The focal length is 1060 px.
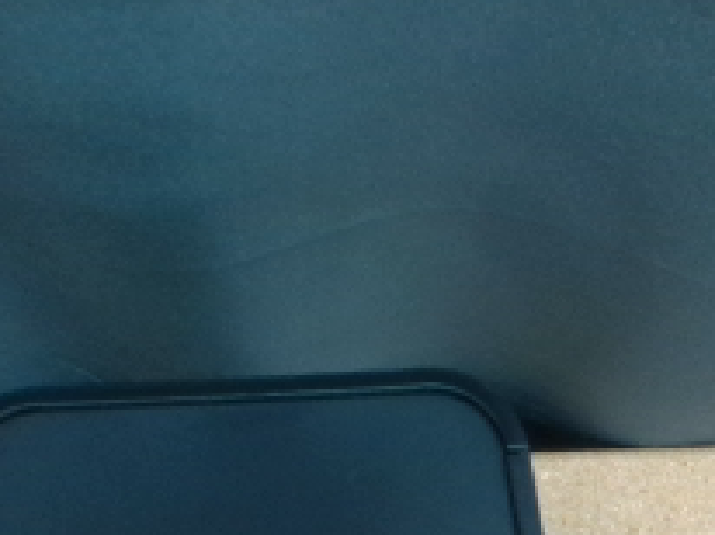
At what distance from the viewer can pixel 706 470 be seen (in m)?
0.548

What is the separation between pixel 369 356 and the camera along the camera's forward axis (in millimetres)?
479

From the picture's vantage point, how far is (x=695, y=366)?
45.4 centimetres

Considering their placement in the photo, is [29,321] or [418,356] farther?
[418,356]

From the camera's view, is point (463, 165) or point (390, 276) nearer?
point (463, 165)

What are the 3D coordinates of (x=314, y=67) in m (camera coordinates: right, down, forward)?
(-0.012, -0.055, 0.292)

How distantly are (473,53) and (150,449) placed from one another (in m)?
0.148

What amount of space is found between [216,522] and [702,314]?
25.7 centimetres

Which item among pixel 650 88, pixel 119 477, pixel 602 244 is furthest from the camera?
pixel 602 244

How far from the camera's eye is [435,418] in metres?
0.223

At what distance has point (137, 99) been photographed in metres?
0.288

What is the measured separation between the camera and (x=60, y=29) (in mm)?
263

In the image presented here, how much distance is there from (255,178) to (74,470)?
14.2cm

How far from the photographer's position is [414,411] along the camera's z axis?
0.733 ft

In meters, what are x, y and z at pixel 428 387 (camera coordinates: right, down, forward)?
(0.015, 0.026, 0.227)

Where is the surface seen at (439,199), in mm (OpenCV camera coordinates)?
(28, -24, 369)

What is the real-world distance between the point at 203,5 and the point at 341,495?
12.5 centimetres

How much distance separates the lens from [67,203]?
33.8cm

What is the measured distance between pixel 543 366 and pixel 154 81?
0.890 feet

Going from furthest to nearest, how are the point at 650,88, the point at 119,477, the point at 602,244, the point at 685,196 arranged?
1. the point at 602,244
2. the point at 685,196
3. the point at 650,88
4. the point at 119,477

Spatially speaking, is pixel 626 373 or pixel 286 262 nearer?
pixel 286 262

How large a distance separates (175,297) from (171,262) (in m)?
0.029

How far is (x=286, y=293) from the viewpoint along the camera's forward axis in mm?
410
